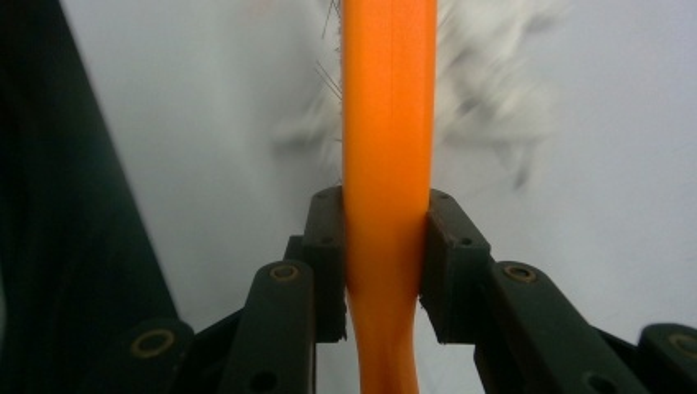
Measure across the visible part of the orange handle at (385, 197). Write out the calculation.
Real span: about 2.1 cm
Opposite edges: (344, 197), (428, 197)
Span in the image = 428 - 344 = 84 px
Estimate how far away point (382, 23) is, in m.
0.078
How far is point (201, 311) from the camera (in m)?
0.194
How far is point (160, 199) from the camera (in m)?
0.200
